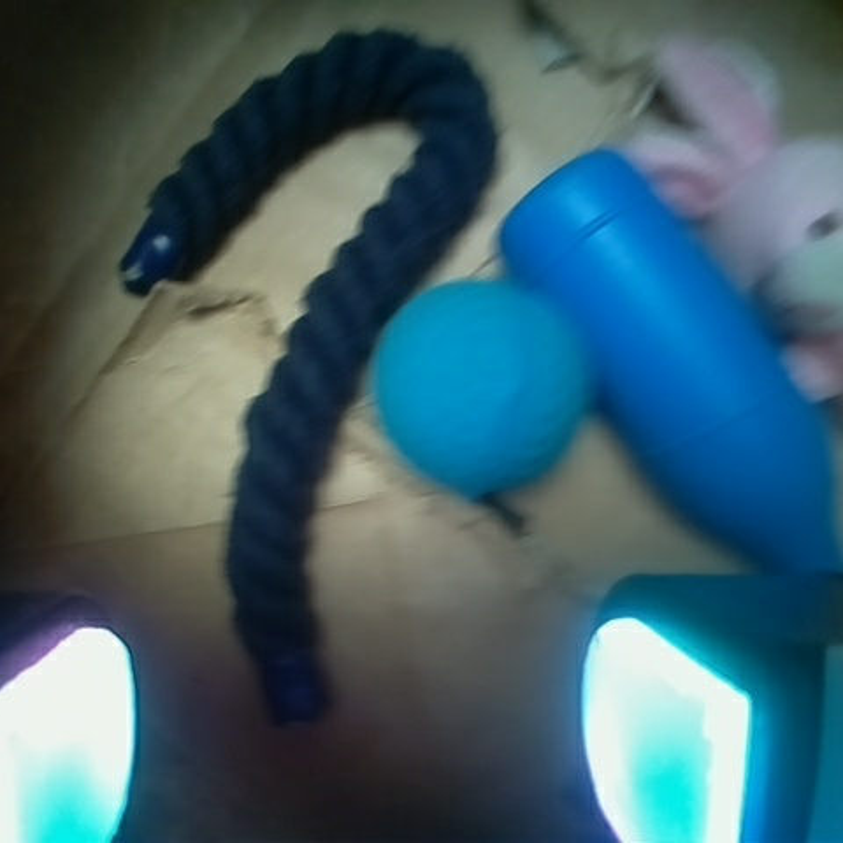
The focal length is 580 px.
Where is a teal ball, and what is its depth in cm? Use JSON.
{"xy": [480, 389], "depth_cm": 10.0}
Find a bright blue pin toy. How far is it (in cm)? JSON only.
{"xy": [699, 404], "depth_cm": 10.3}
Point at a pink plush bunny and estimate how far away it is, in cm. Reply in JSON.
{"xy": [822, 264], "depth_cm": 9.9}
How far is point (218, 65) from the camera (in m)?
0.142
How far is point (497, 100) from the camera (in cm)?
13.5
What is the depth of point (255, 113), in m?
0.132
